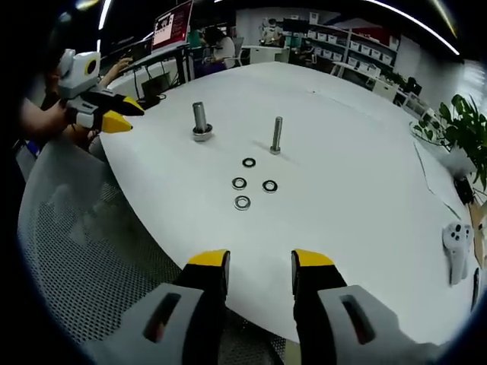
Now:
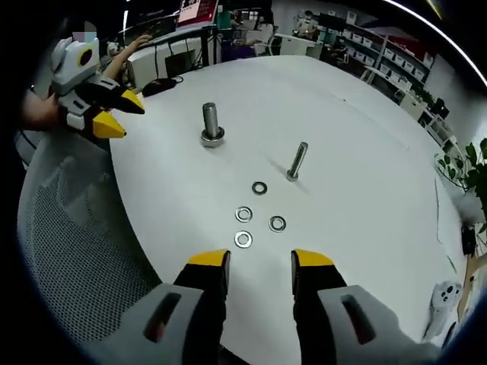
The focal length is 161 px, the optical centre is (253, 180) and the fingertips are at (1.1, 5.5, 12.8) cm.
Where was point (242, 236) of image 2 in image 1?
[240, 201]
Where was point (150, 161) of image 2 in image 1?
[148, 159]
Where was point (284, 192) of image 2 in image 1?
[270, 163]
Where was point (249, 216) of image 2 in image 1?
[244, 184]
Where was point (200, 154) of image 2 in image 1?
[192, 147]
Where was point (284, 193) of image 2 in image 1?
[271, 164]
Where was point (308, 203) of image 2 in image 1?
[293, 168]
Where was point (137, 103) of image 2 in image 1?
[138, 106]
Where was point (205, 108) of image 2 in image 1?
[194, 106]
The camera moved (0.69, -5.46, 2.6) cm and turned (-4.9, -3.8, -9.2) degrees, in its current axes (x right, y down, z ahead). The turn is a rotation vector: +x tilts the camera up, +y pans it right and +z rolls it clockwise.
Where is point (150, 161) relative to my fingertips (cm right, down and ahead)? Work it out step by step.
Same point in image 1: (148, 159)
Lens distortion: too large to triangulate
Estimated depth ~ 21.7 cm
Right of the camera ~ -16.6 cm
Down from the camera ~ -3.1 cm
From the fingertips = (right, down, depth) - fingertips = (-16.6, -3.1, 21.7) - (1.1, 5.5, 12.8) = (-17.7, -8.6, 8.9) cm
If I closed now, would that point be between the fingertips? no
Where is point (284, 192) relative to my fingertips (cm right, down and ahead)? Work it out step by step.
Same point in image 1: (270, 163)
Lens distortion: small
Without the rotation = (270, 163) rotated by (4.9, 3.8, 9.2) degrees = (285, 153)
Shift in y = 153 - 192 = -39 px
Pixels from centre = 153 - 180 = -27 px
Depth = (focal length * move down - pixels from centre * move ahead) / shift = (161 * (-5.46) - (-27) * 2.6) / (-39) = (-879.06 - (-70.2)) / (-39) = -808.86 / (-39) = 20.7 cm
Right of the camera = (x - centre x) * depth / focal length = (284 - 253) * 20.7 / 161 = 4.0 cm
Down from the camera = (y - centre y) * depth / focal length = (192 - 180) * 20.7 / 161 = 1.5 cm
From the fingertips = (right, down, depth) - fingertips = (4.0, 1.5, 20.7) - (1.1, 5.5, 12.8) = (2.9, -4.0, 7.9) cm
If I closed now, would that point be between the fingertips? no
